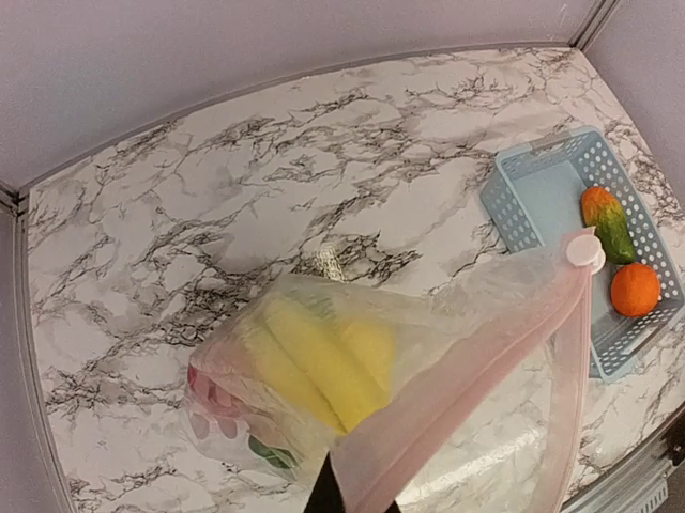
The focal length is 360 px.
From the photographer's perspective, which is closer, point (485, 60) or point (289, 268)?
point (289, 268)

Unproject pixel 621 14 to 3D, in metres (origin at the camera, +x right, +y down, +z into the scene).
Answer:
(0.551, -0.505, 0.465)

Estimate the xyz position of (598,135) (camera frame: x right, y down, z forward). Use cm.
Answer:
(35.4, -18.2, 40.7)

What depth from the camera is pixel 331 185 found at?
0.452 m

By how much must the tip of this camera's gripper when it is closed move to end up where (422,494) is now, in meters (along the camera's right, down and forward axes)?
(0.082, 0.209, 0.254)

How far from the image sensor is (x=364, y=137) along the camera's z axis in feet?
1.559

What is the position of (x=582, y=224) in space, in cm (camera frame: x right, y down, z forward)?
(34.1, -5.6, 45.1)

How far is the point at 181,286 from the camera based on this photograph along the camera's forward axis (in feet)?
1.333

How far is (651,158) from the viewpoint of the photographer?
0.514 meters

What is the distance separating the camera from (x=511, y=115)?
50.4 cm

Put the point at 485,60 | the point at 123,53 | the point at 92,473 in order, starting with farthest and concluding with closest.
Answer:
the point at 485,60 > the point at 123,53 > the point at 92,473

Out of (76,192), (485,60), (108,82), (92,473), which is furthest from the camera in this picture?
(485,60)

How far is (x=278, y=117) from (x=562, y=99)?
49.4 centimetres

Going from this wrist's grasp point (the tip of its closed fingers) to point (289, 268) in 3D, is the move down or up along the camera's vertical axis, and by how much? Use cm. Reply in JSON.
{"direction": "up", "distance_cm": 4.7}

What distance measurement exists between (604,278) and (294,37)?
0.567m

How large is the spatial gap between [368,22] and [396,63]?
0.084 m

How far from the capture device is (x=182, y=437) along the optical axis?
1.169ft

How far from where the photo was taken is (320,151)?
46.6 centimetres

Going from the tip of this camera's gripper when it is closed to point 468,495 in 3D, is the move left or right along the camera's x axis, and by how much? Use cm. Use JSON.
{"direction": "right", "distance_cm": 13.8}

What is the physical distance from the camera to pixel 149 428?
14.02 inches

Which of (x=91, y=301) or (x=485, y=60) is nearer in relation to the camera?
(x=91, y=301)

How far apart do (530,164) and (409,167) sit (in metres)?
0.166

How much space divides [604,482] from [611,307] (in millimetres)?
252

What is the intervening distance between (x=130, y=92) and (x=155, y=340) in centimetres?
35.6

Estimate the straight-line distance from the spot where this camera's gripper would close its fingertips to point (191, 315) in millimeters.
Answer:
358

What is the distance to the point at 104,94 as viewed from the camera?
0.400 metres

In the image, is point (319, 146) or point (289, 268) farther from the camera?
point (319, 146)
